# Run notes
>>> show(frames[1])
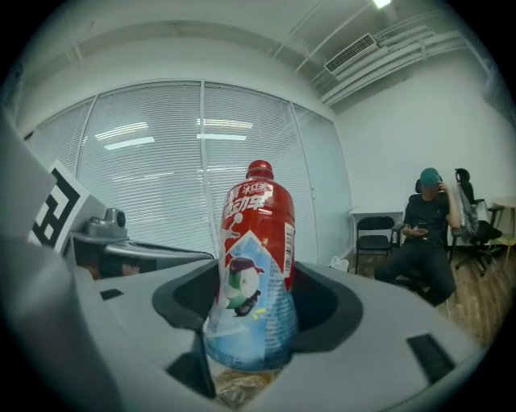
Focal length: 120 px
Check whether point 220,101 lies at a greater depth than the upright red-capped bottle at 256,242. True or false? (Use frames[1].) True
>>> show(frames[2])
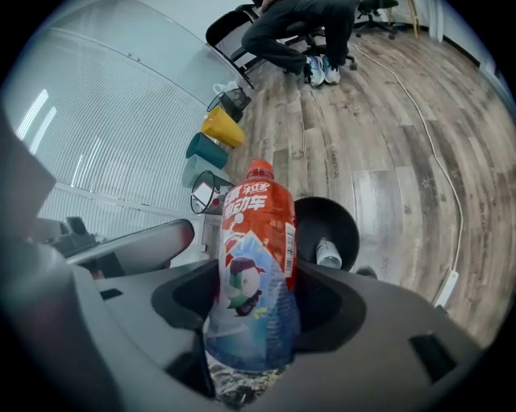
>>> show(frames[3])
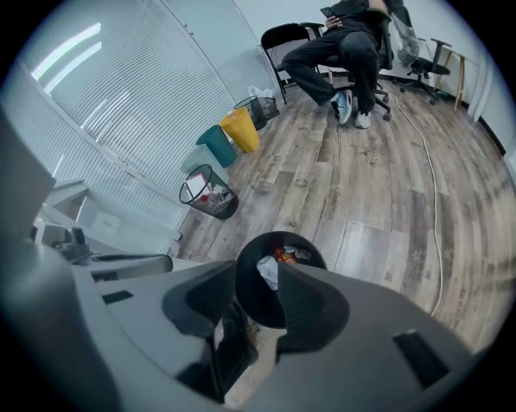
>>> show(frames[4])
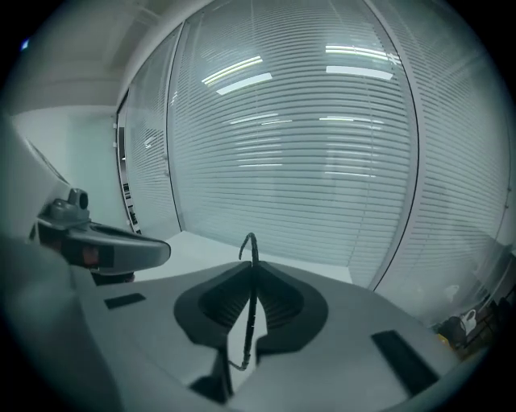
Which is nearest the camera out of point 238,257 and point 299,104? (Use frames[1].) Closer: point 238,257
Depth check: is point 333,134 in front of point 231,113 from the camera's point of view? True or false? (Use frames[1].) False
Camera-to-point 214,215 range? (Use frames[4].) Close to 22.1 inches.
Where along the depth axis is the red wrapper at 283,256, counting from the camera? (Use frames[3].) About 16.3 inches.
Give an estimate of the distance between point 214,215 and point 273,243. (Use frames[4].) The distance is about 12.2 inches.
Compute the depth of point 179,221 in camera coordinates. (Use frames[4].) Roughly 26.3 inches.
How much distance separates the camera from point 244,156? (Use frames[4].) 16.7 inches.
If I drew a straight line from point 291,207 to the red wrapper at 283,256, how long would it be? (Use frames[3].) The distance is about 8.9 inches.
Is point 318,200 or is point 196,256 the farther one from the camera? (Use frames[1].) Point 318,200 is further away.
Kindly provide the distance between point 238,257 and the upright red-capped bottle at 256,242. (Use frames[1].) Straight line: 0.6 inches.
